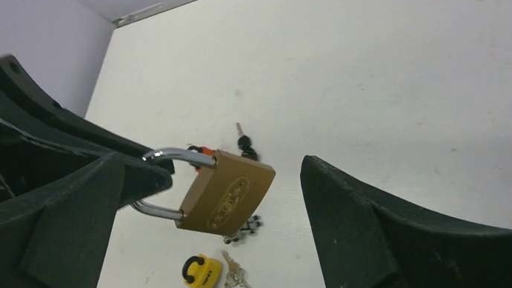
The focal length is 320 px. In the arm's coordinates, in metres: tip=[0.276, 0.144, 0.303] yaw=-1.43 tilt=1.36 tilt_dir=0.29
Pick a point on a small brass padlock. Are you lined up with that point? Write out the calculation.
Small brass padlock: at (232, 183)
Where the gripper would land if it went straight down: (363, 227)
Offset right in the picture ≈ -0.031 m
Offset up in the picture ≈ 0.007 m
Picture right, in the arm's axes = (cos(yaw), sin(yaw)) = (cos(-1.43), sin(-1.43)) = (0.140, -0.990)
Picture up, in the arm's axes = (-sin(yaw), cos(yaw)) = (0.990, 0.140)
Move = offset right × picture right + offset up × picture up = -0.031 × (0.140, -0.990) + 0.007 × (0.990, 0.140) = (0.003, 0.032) m
Goal = tip + move = (0.276, 0.144) + (0.003, 0.032) = (0.279, 0.176) m
Length of the move = √(0.003² + 0.032²) = 0.032 m
Lined up (within 0.02 m)? 0.032 ≥ 0.02, so no
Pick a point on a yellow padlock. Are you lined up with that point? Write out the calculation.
Yellow padlock: at (201, 272)
Where the gripper would land if it went straight down: (363, 227)
Offset right in the picture ≈ -0.209 m
Offset up in the picture ≈ -0.047 m
Picture right, in the arm's axes = (cos(yaw), sin(yaw)) = (cos(-1.43), sin(-1.43)) = (0.140, -0.990)
Picture up, in the arm's axes = (-sin(yaw), cos(yaw)) = (0.990, 0.140)
Move = offset right × picture right + offset up × picture up = -0.209 × (0.140, -0.990) + (-0.047) × (0.990, 0.140) = (-0.076, 0.200) m
Goal = tip + move = (0.276, 0.144) + (-0.076, 0.200) = (0.200, 0.344) m
Length of the move = √((-0.076)² + 0.200²) = 0.214 m
Lined up (within 0.02 m)? 0.214 ≥ 0.02, so no
